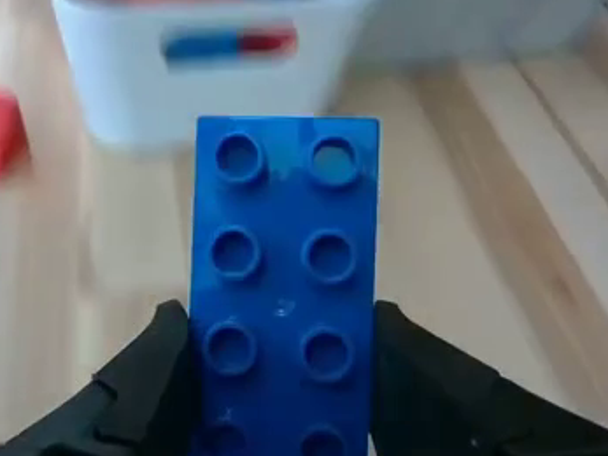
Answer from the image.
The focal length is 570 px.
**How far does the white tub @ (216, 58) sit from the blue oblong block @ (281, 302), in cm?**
16.6 cm

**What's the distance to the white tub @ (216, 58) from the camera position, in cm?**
23.5 cm

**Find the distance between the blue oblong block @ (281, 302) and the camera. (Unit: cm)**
9.4 cm

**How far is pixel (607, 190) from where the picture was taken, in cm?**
31.2 cm

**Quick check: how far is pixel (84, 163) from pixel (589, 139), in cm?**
27.0 cm

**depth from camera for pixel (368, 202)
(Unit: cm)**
9.7 cm

